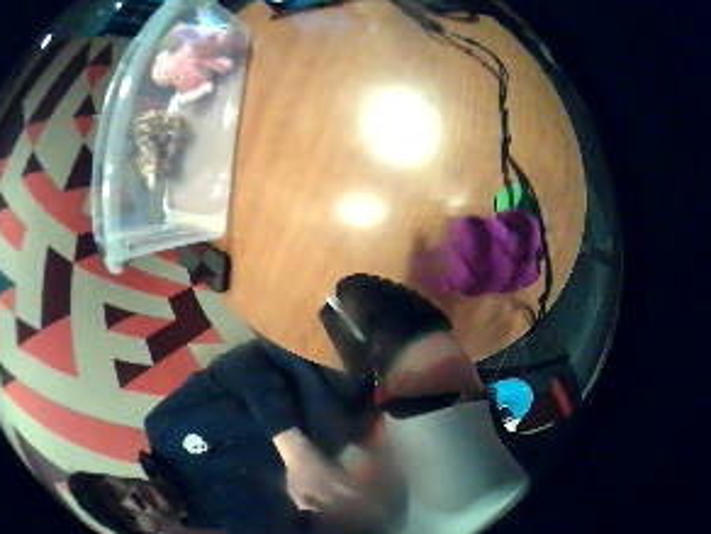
(1) What is the depth value of pixel [322, 213] (mm)? Roughly is fine. Reply in plain English.
Solution: Maybe 202 millimeters.
(2) How far back from the lens is pixel [288, 176] (mm)? Roughly is fine. Reply in plain English.
Solution: It's about 200 millimeters away.
(3) Tell me the distance between pixel [286, 164] and pixel [332, 235]. Report lengths in mm. Roughly is fine. Reply in plain English.
Solution: roughly 104 millimeters
